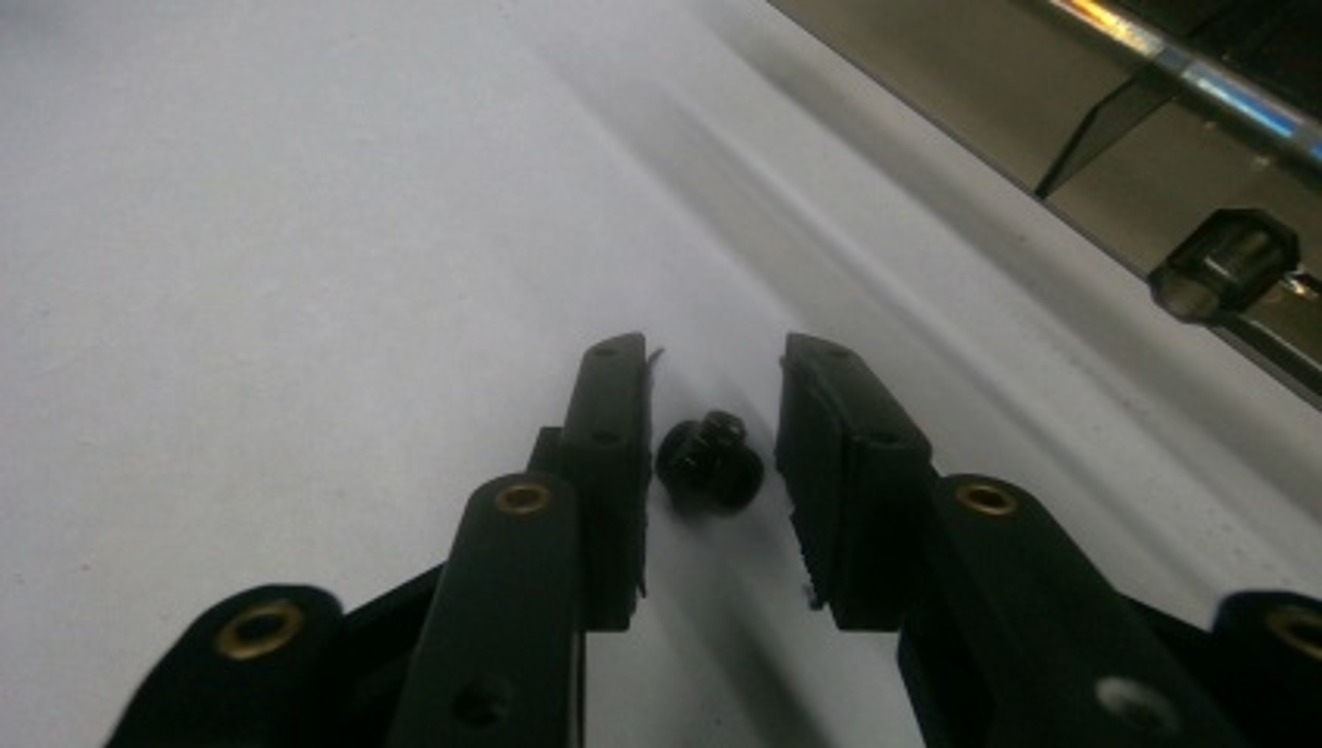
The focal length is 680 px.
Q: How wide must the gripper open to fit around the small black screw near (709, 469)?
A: approximately 0.5 inches
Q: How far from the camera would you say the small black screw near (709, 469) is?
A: approximately 4.1 inches
